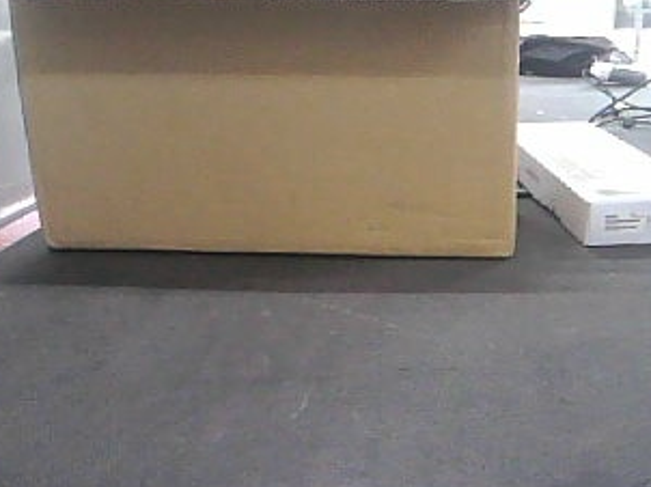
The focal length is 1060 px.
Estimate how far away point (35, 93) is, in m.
0.97
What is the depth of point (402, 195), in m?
0.99
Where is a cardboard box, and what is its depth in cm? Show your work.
Pixel: (210, 117)
Opposite edges: (27, 113), (514, 121)
Size in pixels = √((514 − 27)² + (121 − 113)²) = 487 px
True size ≈ 44.1 cm
Depth = focal length × true size ÷ size in pixels = 1060 × 44.1 ÷ 487 = 96.0 cm
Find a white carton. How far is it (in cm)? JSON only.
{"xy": [606, 188], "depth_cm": 110.3}
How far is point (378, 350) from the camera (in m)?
0.77
